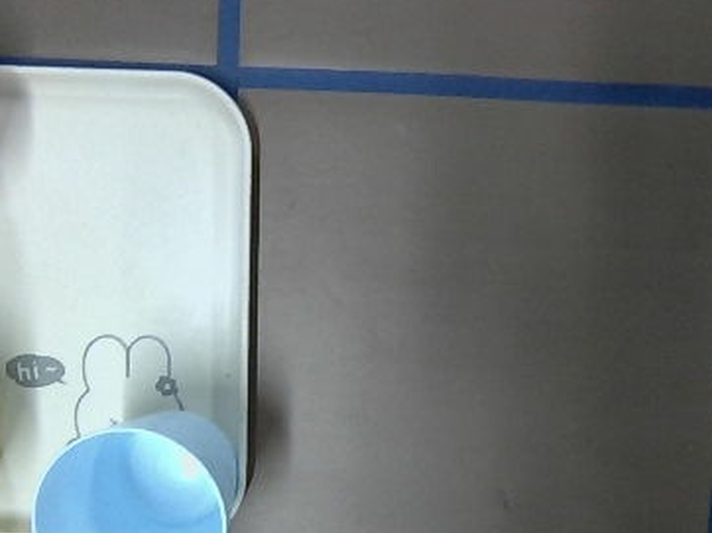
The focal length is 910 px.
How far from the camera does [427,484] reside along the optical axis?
43.0cm

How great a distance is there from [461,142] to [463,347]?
0.309 ft

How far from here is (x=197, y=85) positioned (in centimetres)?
41.8

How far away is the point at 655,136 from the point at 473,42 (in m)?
0.09

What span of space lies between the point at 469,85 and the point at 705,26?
10.7 cm

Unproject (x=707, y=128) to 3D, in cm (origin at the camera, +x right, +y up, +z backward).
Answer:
(15.8, 6.2, -41.5)

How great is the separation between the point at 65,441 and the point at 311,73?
0.21m

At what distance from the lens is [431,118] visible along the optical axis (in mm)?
421

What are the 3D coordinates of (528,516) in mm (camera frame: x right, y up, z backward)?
(82, -120, -429)

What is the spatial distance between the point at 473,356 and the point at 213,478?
0.14 meters

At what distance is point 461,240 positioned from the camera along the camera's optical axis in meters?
0.42

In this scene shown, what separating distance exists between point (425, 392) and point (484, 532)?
0.243ft

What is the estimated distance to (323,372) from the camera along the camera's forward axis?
1.413 feet

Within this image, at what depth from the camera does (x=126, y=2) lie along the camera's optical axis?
426 mm

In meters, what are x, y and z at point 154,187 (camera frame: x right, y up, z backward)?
(-0.093, 0.036, -0.428)

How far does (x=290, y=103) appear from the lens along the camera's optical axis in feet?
1.39

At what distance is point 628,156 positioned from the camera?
41.7cm

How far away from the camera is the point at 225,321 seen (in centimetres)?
42.9
